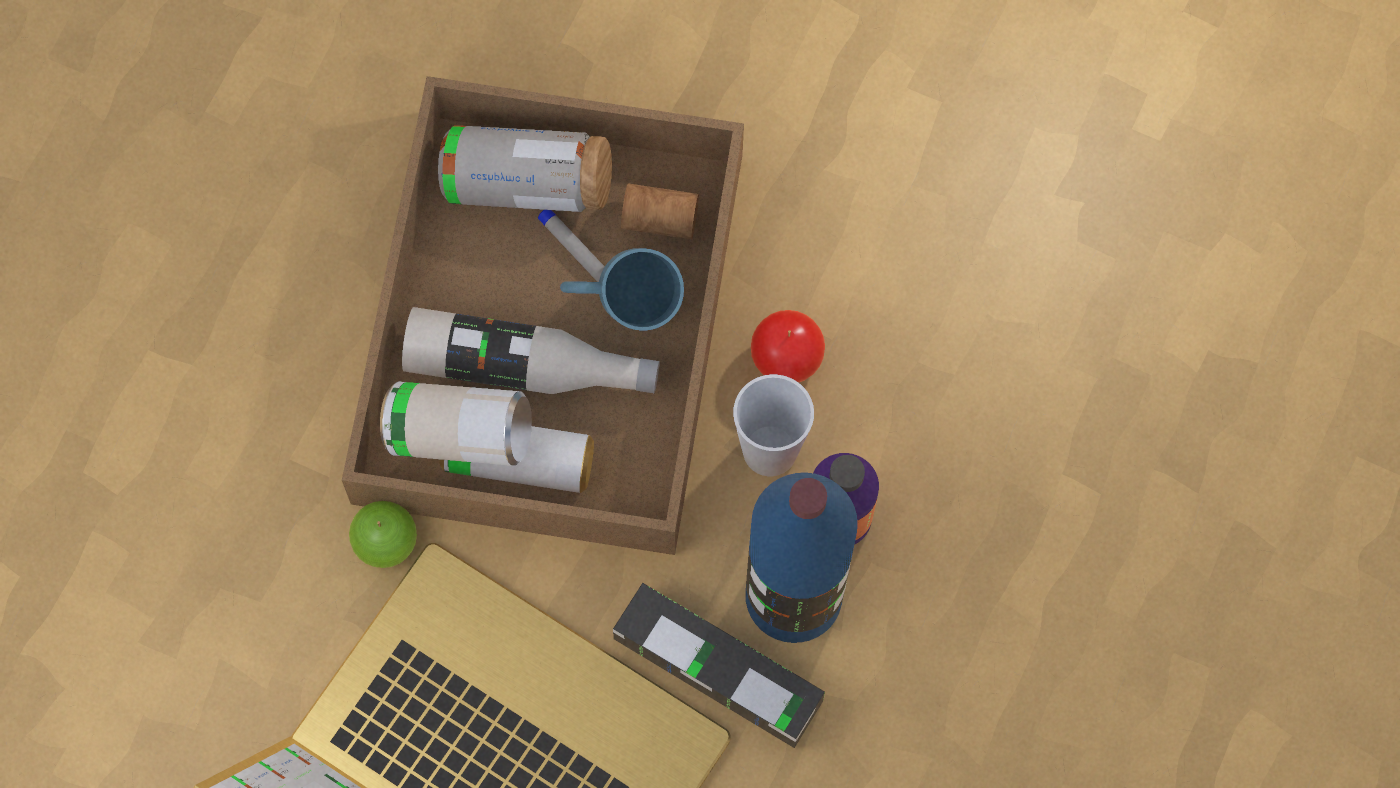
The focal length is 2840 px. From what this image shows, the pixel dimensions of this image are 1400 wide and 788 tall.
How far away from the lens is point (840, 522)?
7.623 ft

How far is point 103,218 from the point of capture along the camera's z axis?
2687 millimetres

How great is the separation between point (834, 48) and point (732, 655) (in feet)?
2.038

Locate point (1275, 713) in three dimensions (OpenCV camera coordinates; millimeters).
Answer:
(514, 285, 2540)

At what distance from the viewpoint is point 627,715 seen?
2.523 meters

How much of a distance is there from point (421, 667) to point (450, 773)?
100 millimetres

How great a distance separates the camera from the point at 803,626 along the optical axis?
2502mm

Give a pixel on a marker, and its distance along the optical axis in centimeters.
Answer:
(572, 243), 266.3 centimeters

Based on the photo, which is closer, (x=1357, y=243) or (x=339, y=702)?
(x=339, y=702)

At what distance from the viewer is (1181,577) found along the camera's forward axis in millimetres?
2580

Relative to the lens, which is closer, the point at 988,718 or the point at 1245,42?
the point at 988,718

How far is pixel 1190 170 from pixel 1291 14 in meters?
0.197

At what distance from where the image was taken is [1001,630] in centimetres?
256.3

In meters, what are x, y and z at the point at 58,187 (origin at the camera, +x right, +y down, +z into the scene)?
(-0.609, -0.196, 2.697)

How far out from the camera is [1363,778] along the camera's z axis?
2.521 meters

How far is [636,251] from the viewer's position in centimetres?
254.4

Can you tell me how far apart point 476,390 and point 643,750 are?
35.1 cm

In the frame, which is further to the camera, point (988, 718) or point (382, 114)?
point (382, 114)

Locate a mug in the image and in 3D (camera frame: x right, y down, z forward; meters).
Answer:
(637, 288), at (-0.058, -0.098, 2.646)
